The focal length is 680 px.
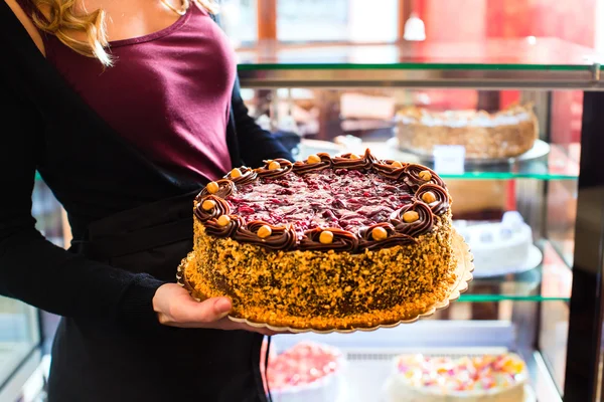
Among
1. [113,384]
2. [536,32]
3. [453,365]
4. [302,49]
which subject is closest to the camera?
[113,384]

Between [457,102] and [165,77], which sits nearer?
[165,77]

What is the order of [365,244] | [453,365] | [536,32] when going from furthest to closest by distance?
1. [536,32]
2. [453,365]
3. [365,244]

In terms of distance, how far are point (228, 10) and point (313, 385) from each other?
4.84ft

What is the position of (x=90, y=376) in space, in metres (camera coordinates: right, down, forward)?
(-0.49, 0.40, 1.55)

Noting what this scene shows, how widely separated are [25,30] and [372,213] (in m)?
0.78

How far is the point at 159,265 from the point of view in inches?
60.4

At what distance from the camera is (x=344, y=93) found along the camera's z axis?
8.56 ft

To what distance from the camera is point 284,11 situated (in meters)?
4.42

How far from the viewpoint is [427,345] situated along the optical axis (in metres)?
2.79

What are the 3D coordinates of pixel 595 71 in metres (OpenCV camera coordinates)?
(0.81, -0.36, 1.86)

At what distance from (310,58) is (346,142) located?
609 mm

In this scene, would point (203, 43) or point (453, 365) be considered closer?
point (203, 43)

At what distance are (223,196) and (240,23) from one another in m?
3.03

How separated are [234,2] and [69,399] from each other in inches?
125

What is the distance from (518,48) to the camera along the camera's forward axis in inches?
87.7

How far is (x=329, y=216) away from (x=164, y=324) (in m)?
0.39

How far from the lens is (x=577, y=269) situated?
215 centimetres

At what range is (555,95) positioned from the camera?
2.50 m

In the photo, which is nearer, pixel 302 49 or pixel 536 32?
pixel 302 49

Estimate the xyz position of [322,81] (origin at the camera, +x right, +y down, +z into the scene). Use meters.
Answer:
(0.06, -0.35, 1.97)

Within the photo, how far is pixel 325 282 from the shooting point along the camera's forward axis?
1303mm

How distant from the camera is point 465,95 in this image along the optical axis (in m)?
2.62
